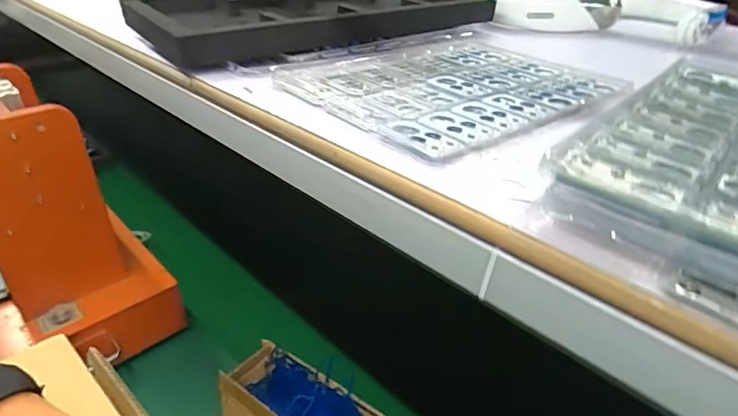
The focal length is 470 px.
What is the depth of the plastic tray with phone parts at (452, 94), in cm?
51.7
